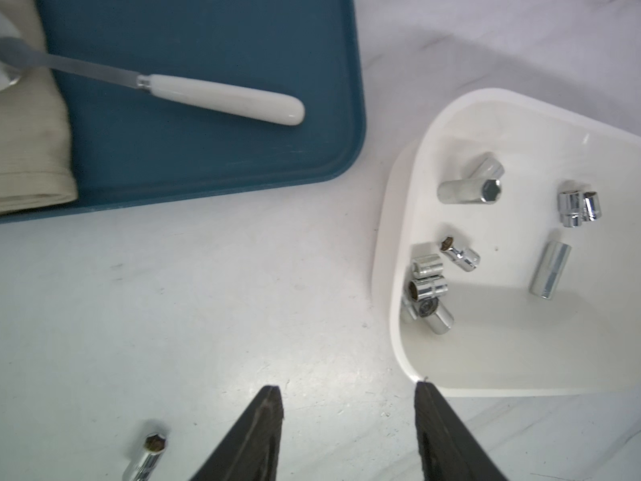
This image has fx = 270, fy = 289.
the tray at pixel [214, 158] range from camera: 17 centimetres
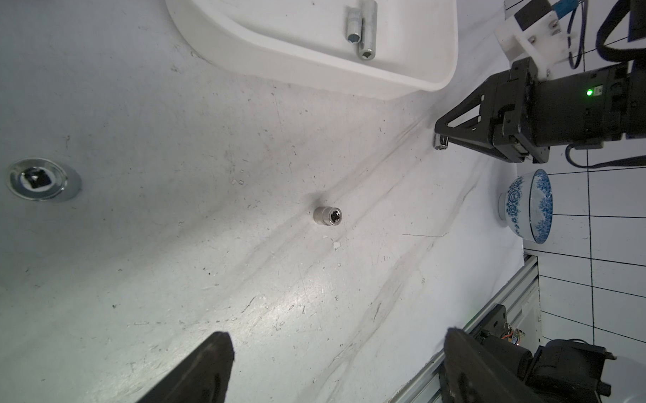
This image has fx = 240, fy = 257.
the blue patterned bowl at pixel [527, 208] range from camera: 37 centimetres
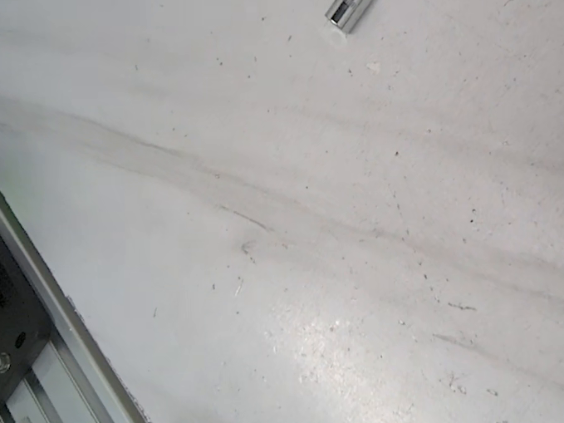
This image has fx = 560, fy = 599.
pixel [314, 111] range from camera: 31 centimetres
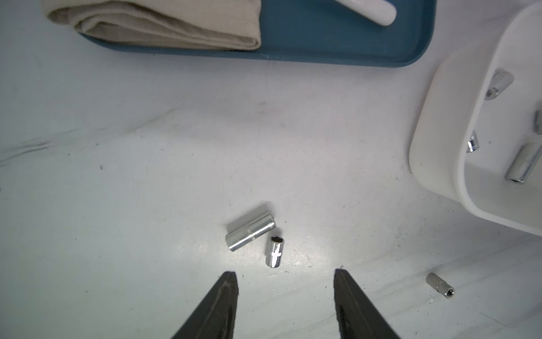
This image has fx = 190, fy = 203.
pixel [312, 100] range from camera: 18 centimetres
